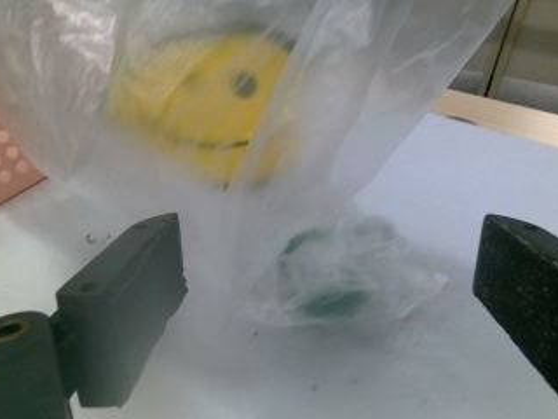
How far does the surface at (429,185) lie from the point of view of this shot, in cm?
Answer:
30.9 centimeters
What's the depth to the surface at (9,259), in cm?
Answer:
28.4 centimeters
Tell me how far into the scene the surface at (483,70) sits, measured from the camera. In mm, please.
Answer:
1334 millimeters
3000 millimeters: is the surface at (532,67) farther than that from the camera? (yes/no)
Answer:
No
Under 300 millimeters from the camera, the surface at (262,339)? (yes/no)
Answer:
Yes
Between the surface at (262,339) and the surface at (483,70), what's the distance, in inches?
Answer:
57.5 inches
